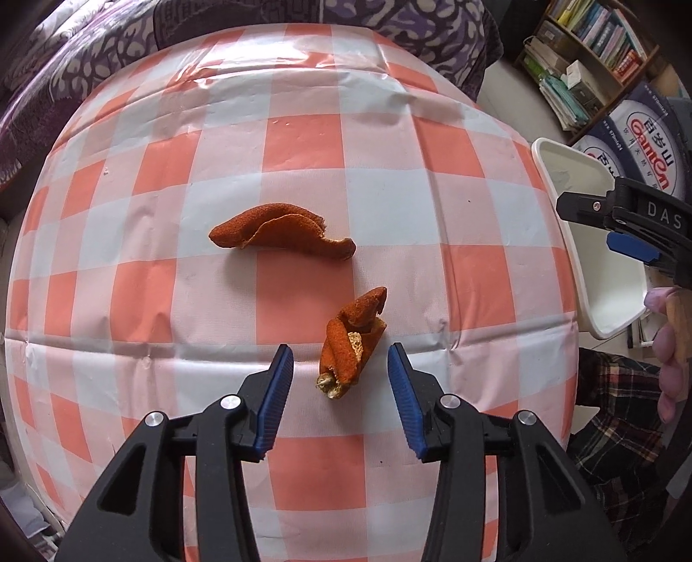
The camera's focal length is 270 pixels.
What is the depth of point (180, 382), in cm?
13.5
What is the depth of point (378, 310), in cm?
13.7
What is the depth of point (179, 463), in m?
0.06
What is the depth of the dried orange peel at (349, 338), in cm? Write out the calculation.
Actual size ≈ 2.8 cm
Edges: (326, 326), (373, 350)
Apparent size = √((373 - 326)² + (350 - 326)²) = 53 px
Distance from the camera = focal length · actual size / apparent size = 270 · 2.8 / 53 = 14.3 cm
